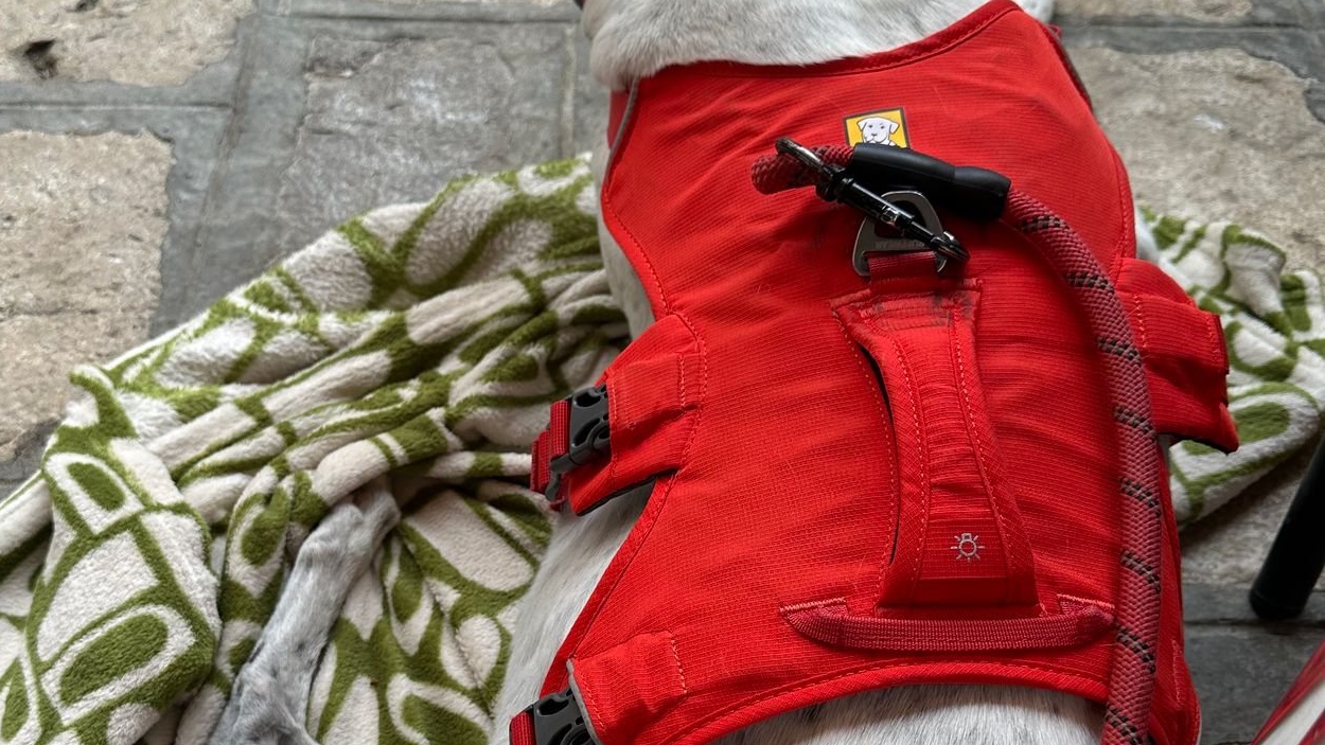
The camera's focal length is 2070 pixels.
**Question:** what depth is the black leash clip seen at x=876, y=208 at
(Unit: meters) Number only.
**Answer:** 0.74

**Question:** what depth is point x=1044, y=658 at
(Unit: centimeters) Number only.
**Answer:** 69

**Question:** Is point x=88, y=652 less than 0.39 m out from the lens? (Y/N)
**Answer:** N.

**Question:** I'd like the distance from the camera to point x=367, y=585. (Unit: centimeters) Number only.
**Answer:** 103

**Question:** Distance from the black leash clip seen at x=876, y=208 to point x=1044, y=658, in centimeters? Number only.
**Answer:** 17

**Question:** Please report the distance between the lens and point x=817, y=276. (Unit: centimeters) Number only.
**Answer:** 77

